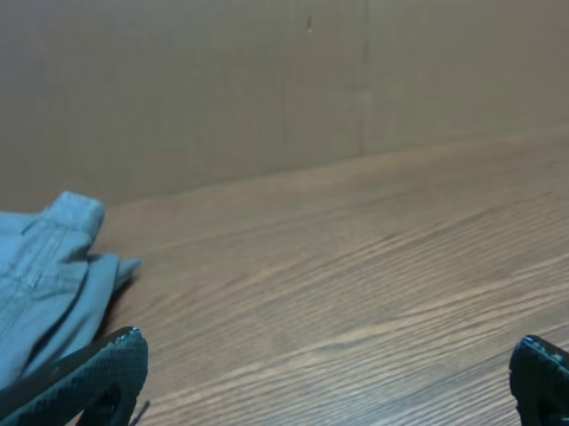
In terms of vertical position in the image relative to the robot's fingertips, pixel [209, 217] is further up.
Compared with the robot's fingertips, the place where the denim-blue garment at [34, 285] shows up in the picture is higher.
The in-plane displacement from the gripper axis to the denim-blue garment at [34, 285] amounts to 219 millimeters to the left and 99 millimeters down.
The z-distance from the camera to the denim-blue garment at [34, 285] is 282 millimeters.
